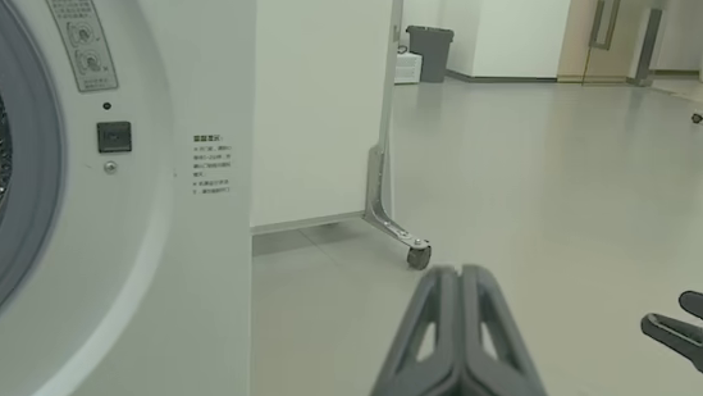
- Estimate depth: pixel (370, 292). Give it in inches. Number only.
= 48.2
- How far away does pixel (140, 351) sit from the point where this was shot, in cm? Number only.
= 47.3
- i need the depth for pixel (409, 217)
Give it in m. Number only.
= 1.609
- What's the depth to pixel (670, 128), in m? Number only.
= 2.848
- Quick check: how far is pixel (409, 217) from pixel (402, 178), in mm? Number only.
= 301
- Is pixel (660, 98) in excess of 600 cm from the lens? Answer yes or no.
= no
